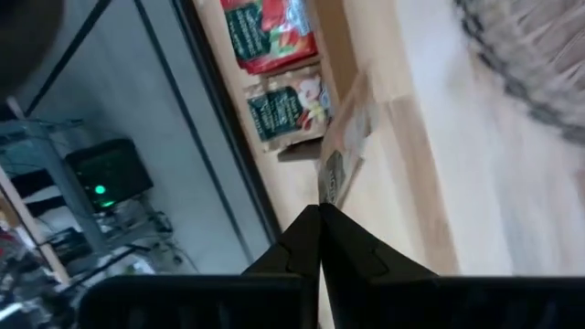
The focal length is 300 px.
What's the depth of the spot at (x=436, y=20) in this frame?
209 mm

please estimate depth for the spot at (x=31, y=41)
2621 mm

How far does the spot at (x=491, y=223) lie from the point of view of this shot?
242 mm

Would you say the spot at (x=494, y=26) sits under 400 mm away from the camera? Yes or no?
yes

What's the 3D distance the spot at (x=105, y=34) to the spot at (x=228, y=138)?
2123 mm

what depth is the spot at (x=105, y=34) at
1938 mm

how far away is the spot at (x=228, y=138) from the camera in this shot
376 mm

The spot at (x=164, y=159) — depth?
2122 mm

